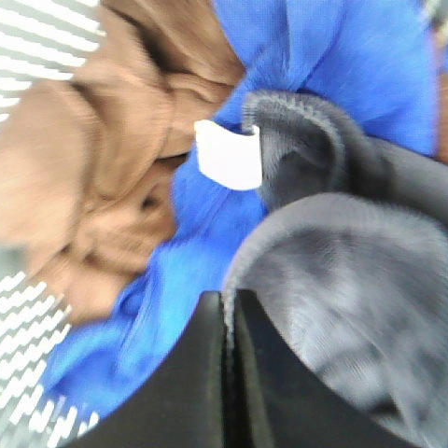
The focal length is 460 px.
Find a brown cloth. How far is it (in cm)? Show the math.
Position in the image: (70, 186)
Opposite edges: (42, 81), (170, 184)
Size in pixels = sqrt((170 - 42)^2 + (184 - 81)^2) = 164 px
Actual size ≈ 7.5 cm
Depth = focal length * actual size / size in pixels = 460 * 7.5 / 164 = 21.0 cm
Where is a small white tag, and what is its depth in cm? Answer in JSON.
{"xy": [230, 159], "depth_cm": 18.6}
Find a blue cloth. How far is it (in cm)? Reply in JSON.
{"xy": [360, 53], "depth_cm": 16.5}
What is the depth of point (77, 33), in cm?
19.8
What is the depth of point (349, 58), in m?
0.166
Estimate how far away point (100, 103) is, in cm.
22.1
